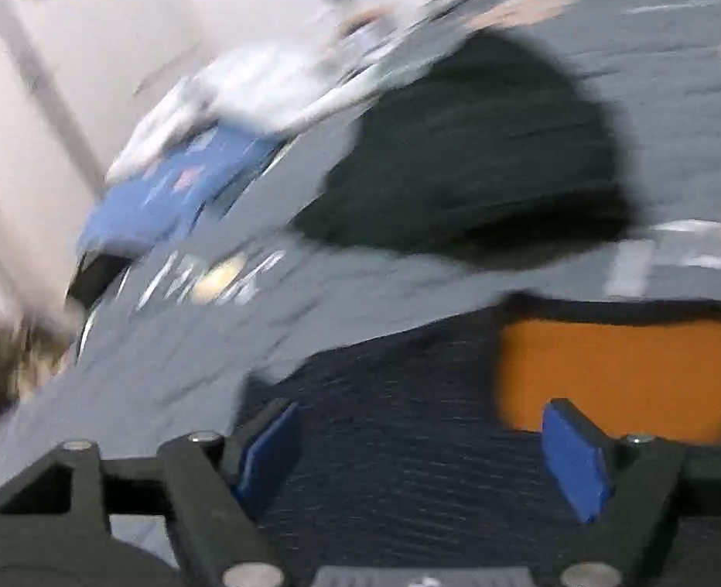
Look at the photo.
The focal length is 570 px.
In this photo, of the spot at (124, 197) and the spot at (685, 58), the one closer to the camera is the spot at (685, 58).
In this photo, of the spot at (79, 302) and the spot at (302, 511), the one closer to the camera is the spot at (302, 511).
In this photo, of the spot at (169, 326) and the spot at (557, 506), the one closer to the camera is the spot at (557, 506).
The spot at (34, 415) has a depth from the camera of 59.6 centimeters.
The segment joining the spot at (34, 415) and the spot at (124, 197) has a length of 51.9 centimeters.
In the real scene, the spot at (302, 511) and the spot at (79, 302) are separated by 96.0 centimeters, point to point.
